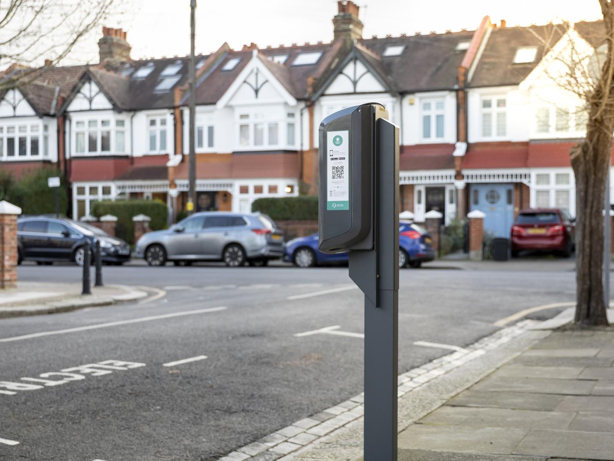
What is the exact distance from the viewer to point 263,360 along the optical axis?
8.35 m

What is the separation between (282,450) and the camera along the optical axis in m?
5.26

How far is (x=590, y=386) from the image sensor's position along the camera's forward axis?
6935 millimetres

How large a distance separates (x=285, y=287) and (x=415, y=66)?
22.6 m

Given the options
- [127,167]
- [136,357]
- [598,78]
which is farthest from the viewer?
[127,167]

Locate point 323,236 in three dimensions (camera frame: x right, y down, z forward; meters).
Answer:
(0.08, 0.03, 3.93)

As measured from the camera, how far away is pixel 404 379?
7.71 m

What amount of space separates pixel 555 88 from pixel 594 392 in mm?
25017

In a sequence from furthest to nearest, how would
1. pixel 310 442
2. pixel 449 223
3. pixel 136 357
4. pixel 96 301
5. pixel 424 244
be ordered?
pixel 449 223, pixel 424 244, pixel 96 301, pixel 136 357, pixel 310 442

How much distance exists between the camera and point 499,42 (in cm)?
3667

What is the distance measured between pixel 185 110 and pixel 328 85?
289 inches

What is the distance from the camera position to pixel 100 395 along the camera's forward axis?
21.6 feet

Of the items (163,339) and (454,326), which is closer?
(163,339)

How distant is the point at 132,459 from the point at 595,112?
726cm

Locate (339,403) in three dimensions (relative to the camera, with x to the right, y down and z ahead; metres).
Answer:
(0.26, 1.37, 6.67)

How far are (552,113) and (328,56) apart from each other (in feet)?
36.4

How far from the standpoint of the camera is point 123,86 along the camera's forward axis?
42.3 m

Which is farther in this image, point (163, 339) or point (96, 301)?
point (96, 301)

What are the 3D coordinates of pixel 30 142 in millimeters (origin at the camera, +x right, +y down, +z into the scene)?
(-13928, -4429, 41623)

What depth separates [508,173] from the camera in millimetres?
33684

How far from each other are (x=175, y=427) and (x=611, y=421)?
2917mm

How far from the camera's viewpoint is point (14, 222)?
52.0ft

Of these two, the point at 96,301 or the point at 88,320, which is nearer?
the point at 88,320
